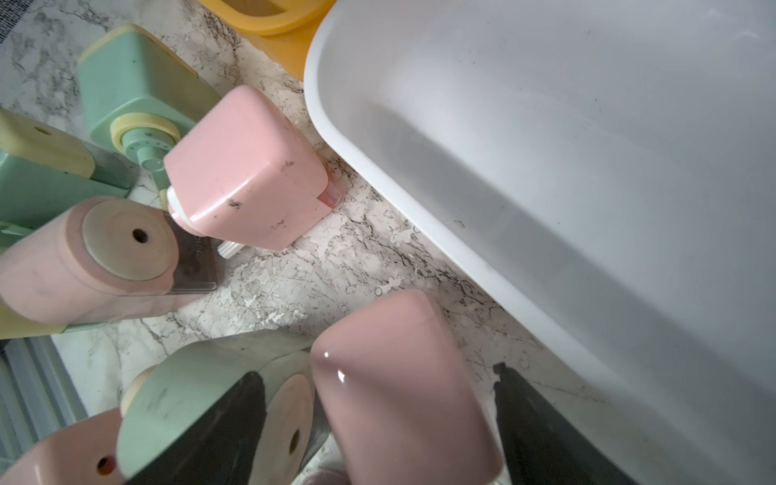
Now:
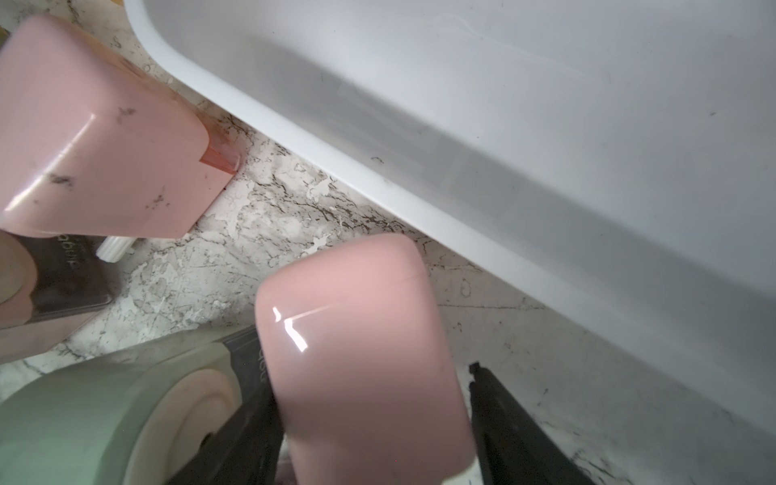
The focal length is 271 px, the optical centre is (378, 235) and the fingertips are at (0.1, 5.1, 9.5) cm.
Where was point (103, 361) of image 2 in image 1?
[225, 345]
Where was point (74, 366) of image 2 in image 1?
[205, 343]
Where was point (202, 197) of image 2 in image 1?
[306, 223]
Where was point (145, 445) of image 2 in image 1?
[265, 426]
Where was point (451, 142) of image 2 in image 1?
[526, 218]
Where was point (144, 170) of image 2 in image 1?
[281, 202]
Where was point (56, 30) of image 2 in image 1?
[255, 99]
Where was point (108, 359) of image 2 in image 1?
[227, 343]
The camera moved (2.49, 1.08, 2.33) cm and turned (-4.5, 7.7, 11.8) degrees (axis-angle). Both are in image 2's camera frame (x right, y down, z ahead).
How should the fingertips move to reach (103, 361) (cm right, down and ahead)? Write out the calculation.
In image 1: (225, 345)
Lens distortion: small
Corrected for the turn = (225, 345) rotated by (4.5, -7.7, -11.8) degrees = (205, 363)
Shift in x = 205 - 103 = 102 px
Pixels from centre = 205 - 378 = -173 px
Depth = (focal length · move right - pixels from centre · move ahead) / shift = (271 · 2.49 - (-173) · 2.33) / 102 = (674.79 - (-403.09)) / 102 = 1077.88 / 102 = 10.6 cm
Right of the camera ≈ -10.7 cm
Down from the camera ≈ 4.6 cm
Offset = (right, down, depth) - fingertips = (-10.7, 4.6, 10.6) - (0.1, 5.1, 9.5) = (-10.8, -0.5, 1.1) cm
Between the fingers? no
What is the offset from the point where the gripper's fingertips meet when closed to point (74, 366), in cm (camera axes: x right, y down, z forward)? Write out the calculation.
In image 1: (205, 343)
Lens distortion: small
Corrected for the turn = (205, 343) rotated by (4.5, -7.7, -11.8) degrees = (183, 366)
Shift in x = 183 - 74 = 109 px
Pixels from centre = 183 - 378 = -195 px
Depth = (focal length · move right - pixels from centre · move ahead) / shift = (271 · 2.49 - (-195) · 2.33) / 109 = (674.79 - (-454.35)) / 109 = 1129.14 / 109 = 10.4 cm
Right of the camera ≈ -11.7 cm
Down from the camera ≈ 4.7 cm
Offset = (right, down, depth) - fingertips = (-11.7, 4.7, 10.4) - (0.1, 5.1, 9.5) = (-11.8, -0.4, 0.9) cm
Between the fingers? no
